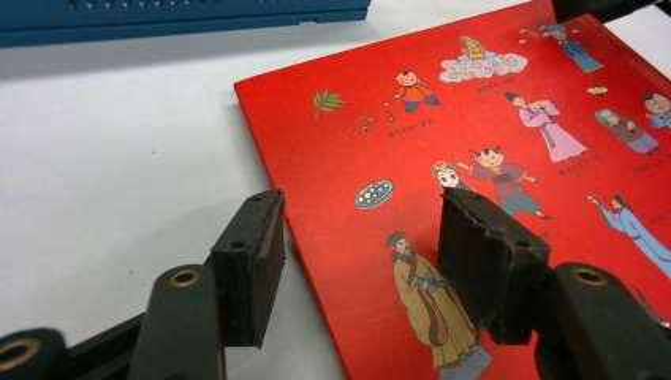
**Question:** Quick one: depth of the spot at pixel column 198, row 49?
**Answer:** The camera is 0.161 m from the spot at pixel column 198, row 49.

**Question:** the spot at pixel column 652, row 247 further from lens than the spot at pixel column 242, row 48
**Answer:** no

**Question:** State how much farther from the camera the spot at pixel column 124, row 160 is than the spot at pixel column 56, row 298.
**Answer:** Approximately 0.028 m.

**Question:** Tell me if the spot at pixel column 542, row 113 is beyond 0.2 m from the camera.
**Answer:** no

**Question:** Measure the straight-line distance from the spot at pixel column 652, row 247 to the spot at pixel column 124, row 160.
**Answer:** I get 0.167 m.

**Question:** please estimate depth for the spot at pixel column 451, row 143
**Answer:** About 0.115 m from the camera.

